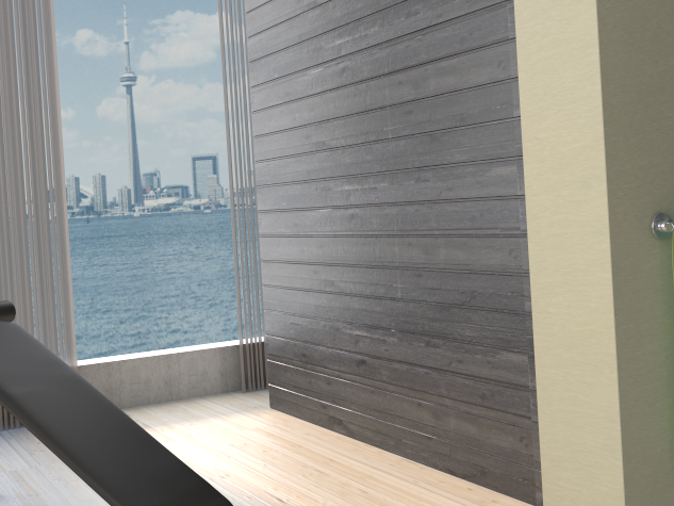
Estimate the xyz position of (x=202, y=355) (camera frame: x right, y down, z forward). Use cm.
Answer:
(-75, 57, 525)

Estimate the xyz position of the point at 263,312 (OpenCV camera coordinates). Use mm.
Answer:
(-417, 337, 5344)

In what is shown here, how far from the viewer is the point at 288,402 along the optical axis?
4.67 meters

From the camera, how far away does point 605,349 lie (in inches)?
63.7

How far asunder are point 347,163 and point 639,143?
2.44 m

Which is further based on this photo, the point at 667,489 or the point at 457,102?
the point at 457,102

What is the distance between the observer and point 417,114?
139 inches

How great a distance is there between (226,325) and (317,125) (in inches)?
1198

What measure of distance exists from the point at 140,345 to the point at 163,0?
12568 millimetres

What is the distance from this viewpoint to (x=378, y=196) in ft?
12.5

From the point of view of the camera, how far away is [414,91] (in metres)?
3.54

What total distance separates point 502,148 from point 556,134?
1.48 m

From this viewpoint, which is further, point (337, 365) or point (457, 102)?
point (337, 365)

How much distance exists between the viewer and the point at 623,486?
1.61 meters

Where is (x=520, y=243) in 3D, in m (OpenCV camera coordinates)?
(0.59, -0.03, 3.11)

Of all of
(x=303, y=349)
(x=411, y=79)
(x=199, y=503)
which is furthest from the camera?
(x=303, y=349)

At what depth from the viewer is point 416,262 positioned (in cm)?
362

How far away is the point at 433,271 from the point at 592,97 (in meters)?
1.97

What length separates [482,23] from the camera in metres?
3.17

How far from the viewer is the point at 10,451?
4.22 m

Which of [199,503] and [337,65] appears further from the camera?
[337,65]

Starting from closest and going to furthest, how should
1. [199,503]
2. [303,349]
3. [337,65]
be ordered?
[199,503] → [337,65] → [303,349]

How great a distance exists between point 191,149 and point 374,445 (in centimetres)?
3069
